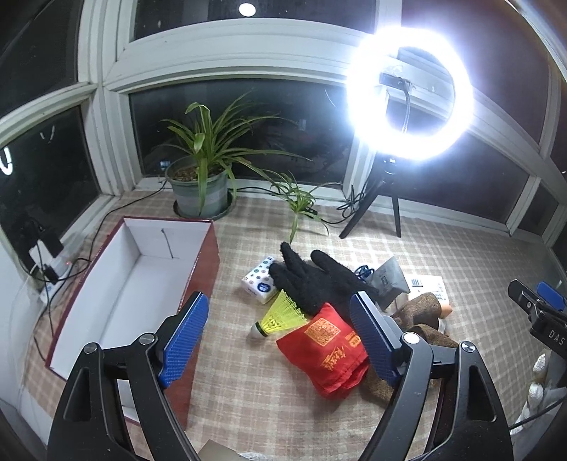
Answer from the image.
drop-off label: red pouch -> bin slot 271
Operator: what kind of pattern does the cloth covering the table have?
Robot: It has a checked, plaid-like pattern in beige tones.
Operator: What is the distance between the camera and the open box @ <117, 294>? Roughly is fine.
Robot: It's roughly 0.31 m from the lens.
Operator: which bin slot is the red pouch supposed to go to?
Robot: The red pouch goes to bin slot 271.
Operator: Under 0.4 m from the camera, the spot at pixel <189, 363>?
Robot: Yes.
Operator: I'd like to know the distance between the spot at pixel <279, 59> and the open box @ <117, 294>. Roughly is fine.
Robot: Roughly 0.56 m.
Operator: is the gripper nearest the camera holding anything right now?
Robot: No, nothing visible
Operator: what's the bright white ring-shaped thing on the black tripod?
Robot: It's a ring light, switched on.
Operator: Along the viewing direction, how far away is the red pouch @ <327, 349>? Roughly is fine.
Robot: The camera is 0.25 m from the red pouch @ <327, 349>.
